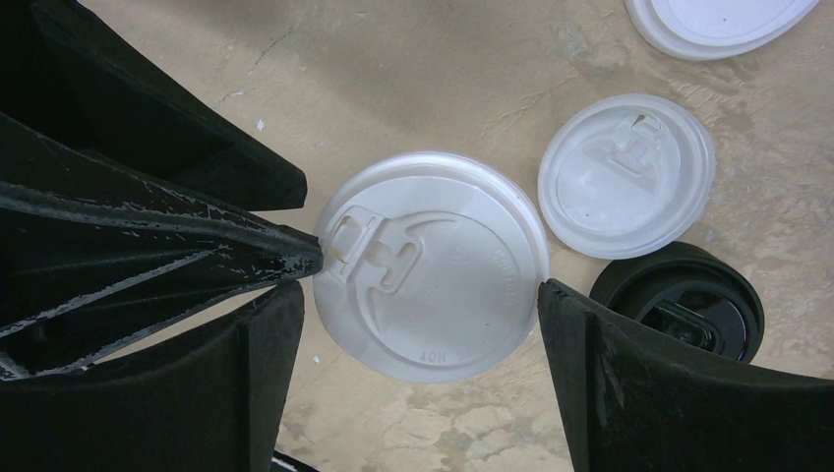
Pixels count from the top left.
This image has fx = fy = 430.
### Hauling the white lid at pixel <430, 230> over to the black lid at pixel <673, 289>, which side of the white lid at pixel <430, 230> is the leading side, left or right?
right

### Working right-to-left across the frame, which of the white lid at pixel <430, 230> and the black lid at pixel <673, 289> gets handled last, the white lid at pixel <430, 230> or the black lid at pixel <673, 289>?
the white lid

